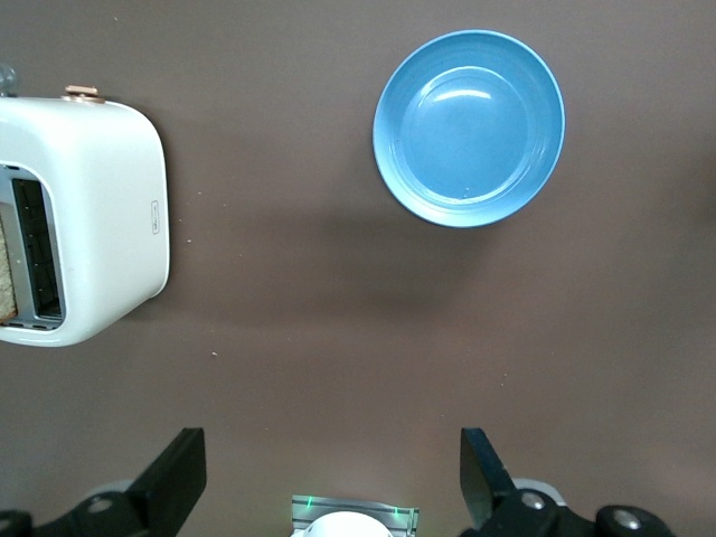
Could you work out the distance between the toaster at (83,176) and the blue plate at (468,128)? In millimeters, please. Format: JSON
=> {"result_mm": 376}
